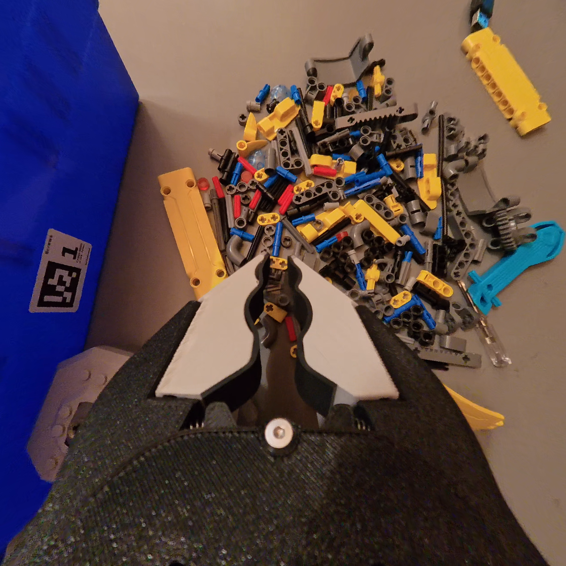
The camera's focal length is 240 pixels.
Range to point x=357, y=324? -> Approx. 3.4 inches.
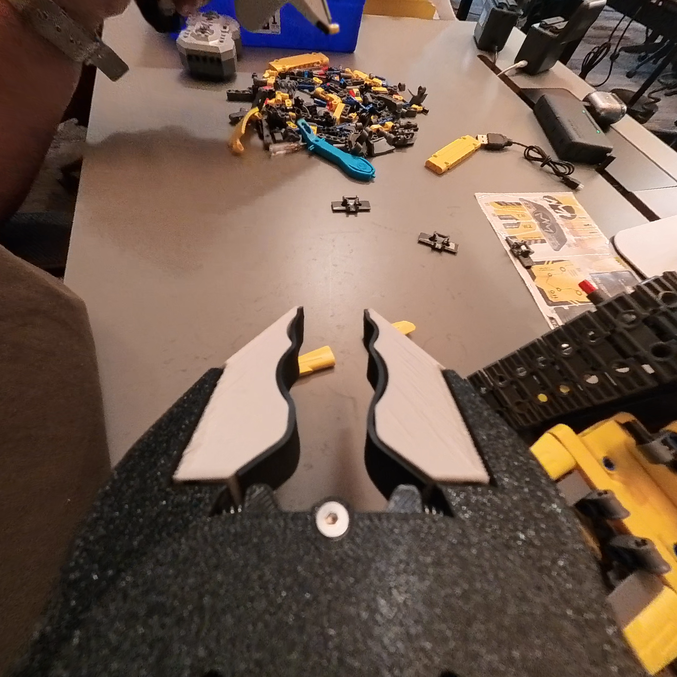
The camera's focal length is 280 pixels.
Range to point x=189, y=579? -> Approx. 1.8 inches.
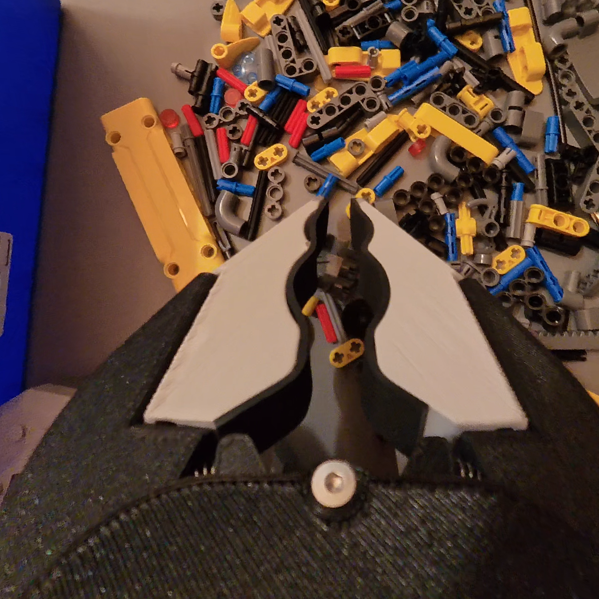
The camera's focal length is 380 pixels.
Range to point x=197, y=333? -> Approx. 3.3 inches.
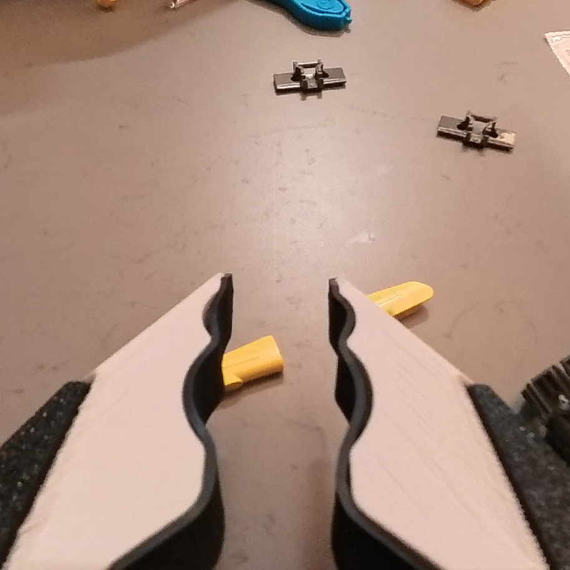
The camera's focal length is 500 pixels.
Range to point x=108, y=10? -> Approx. 12.5 inches.
